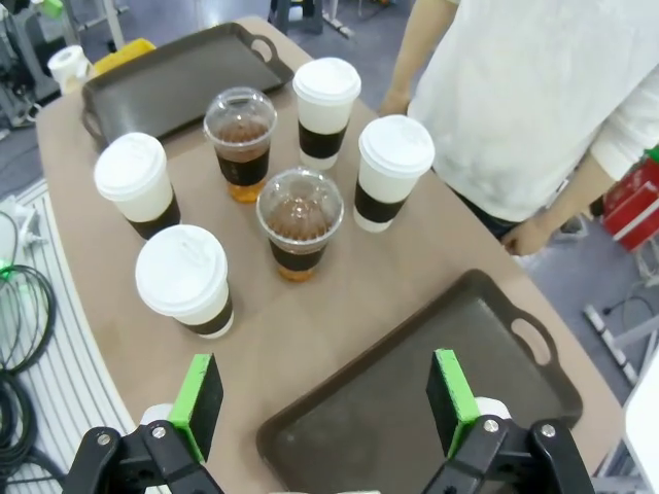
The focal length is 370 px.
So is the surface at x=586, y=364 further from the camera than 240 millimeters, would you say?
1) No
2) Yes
2
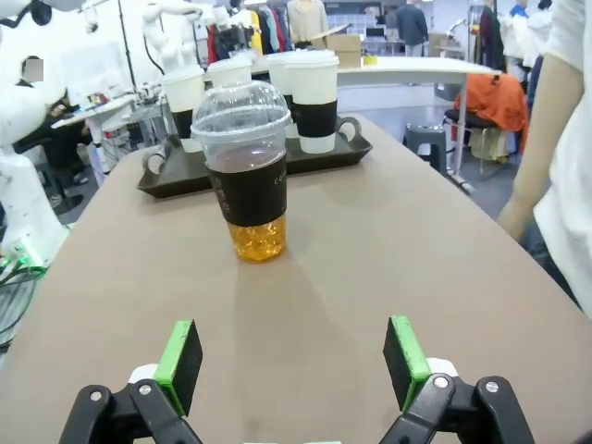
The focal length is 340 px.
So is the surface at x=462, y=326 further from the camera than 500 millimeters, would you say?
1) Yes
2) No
2
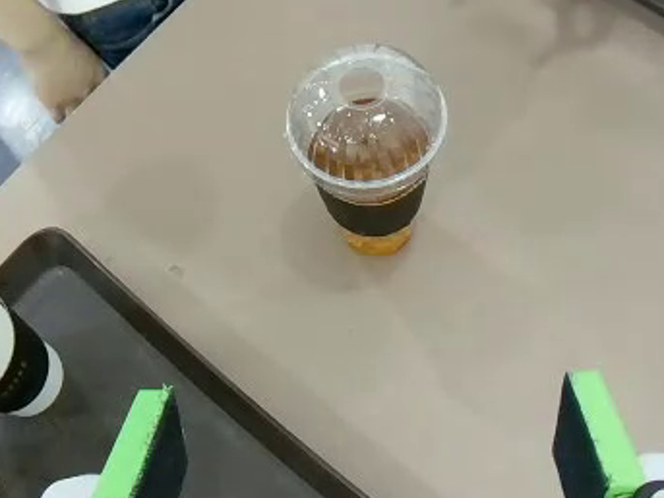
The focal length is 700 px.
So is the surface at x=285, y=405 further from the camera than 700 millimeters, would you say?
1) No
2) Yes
1
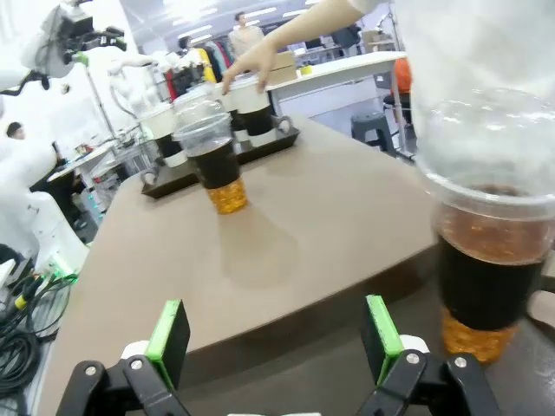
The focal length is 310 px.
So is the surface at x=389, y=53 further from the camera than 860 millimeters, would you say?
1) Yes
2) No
1
